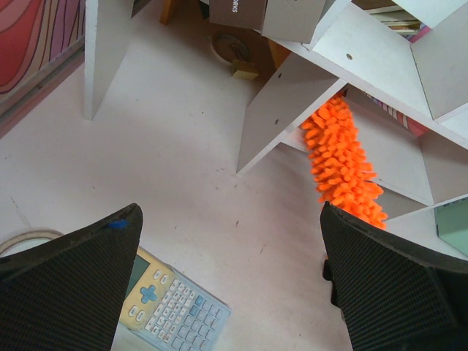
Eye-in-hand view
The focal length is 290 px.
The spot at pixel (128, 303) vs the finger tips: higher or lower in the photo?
lower
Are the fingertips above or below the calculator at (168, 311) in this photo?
above
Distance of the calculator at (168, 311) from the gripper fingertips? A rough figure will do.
around 25 cm
